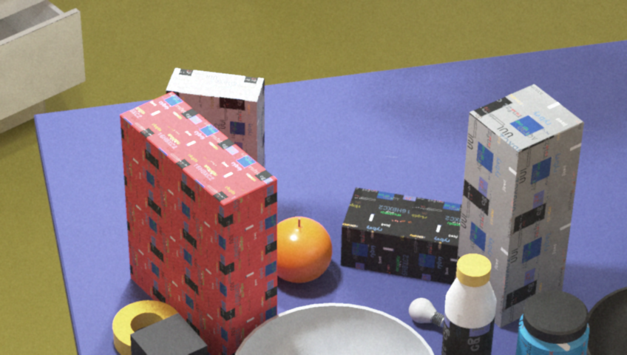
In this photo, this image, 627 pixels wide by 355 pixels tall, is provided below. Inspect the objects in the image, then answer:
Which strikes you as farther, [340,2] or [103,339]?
[340,2]

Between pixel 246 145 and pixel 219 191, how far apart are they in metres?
0.203

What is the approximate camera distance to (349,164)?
2015mm

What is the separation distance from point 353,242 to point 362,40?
5.473 ft

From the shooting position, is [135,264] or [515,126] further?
[135,264]

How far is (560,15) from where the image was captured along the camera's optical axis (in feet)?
11.722

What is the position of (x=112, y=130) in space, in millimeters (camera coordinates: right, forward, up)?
(-219, 2055, 51)

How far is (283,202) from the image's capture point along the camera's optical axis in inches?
77.39

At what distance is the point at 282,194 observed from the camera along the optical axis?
1.976m

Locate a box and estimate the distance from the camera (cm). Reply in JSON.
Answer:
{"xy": [401, 235], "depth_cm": 184.7}

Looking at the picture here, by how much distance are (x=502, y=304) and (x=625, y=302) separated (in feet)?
0.387

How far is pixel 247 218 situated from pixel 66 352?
1249mm

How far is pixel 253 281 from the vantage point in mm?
1728

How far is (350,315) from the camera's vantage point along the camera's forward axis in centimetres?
177.2

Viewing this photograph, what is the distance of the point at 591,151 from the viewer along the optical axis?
203.7 centimetres

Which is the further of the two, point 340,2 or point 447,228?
point 340,2

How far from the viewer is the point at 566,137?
1717mm

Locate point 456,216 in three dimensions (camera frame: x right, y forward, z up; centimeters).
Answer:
(14.1, 187.1, -3.8)
